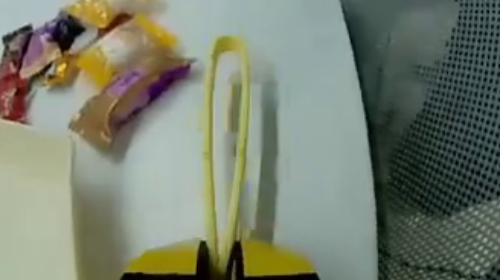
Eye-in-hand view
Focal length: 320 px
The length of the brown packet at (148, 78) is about 0.08m.
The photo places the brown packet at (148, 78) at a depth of 0.20m.
